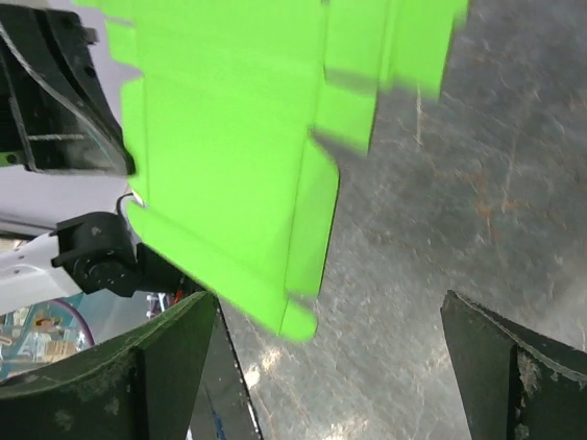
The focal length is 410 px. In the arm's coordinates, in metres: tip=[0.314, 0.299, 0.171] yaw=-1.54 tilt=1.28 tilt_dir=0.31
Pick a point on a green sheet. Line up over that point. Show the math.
Green sheet: pixel (235, 181)
Where the gripper would land: (491, 329)
Gap right in the image ≈ -0.053 m
Gap up in the image ≈ 0.064 m
Image right, in the arm's axes = (cos(yaw), sin(yaw)) = (cos(-1.54), sin(-1.54)) = (0.031, -1.000)
Image up, in the arm's axes = (-sin(yaw), cos(yaw)) = (1.000, 0.031)
Move = gap right · image right + gap up · image up = -0.053 · (0.031, -1.000) + 0.064 · (1.000, 0.031) = (0.062, 0.055) m
Target = tip + move = (0.314, 0.299) + (0.062, 0.055) = (0.376, 0.354) m
Distance to move = √(0.062² + 0.055²) = 0.083 m
Already lined up (within 0.02 m)? 0.083 ≥ 0.02, so no
